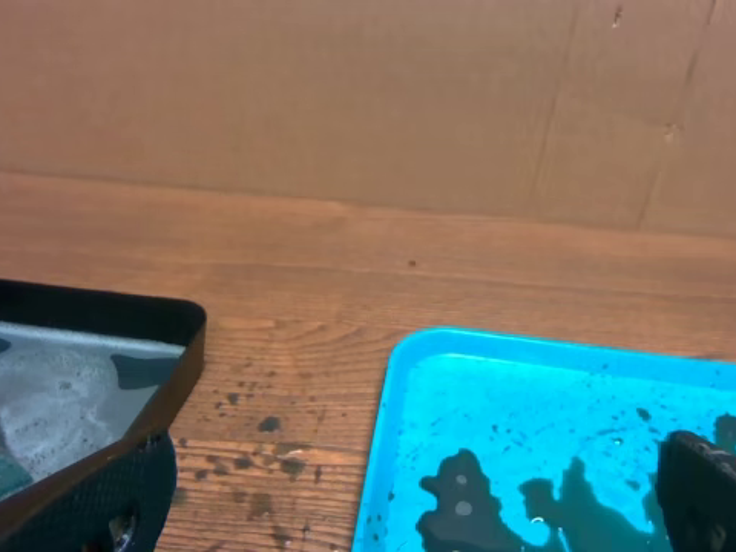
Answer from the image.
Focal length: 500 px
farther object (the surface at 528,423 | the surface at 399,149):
the surface at 399,149
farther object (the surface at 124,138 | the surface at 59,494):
the surface at 124,138
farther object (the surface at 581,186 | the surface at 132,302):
the surface at 581,186
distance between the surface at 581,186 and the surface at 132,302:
49.7 cm
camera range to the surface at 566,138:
56.0 cm
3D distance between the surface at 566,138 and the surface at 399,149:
19.6 cm
